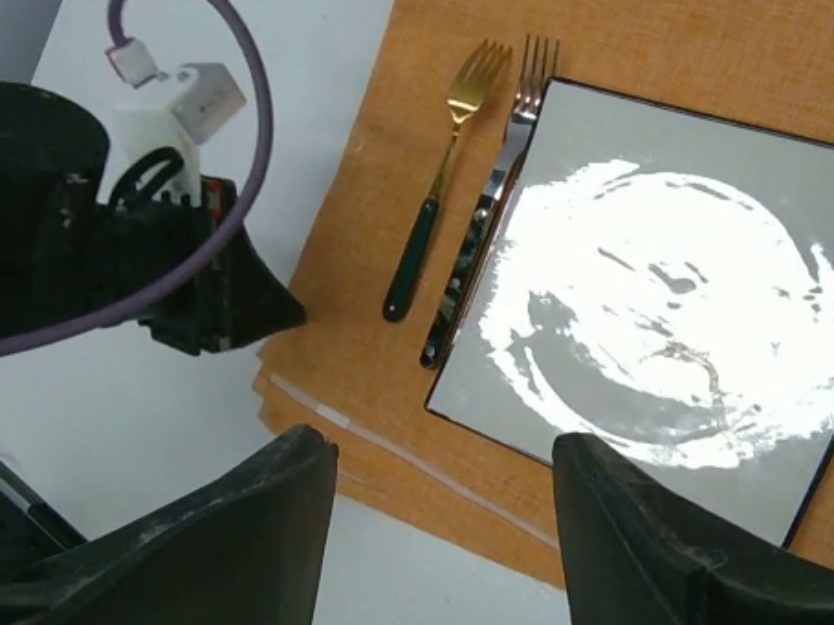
The gold fork at pixel (475, 81): how far in front of the fingers, along the direction the hand points?
34.5 cm
How far in the gripper's pointing direction does the silver fork at pixel (539, 61) lie beyond the fingertips?
34.3 cm
How far should you strafe to line up with the silver fork at pixel (539, 61)?
right: 5.6 cm
Does the gold fork at pixel (475, 81) lie on the left-hand or right-hand side of the gripper?
right
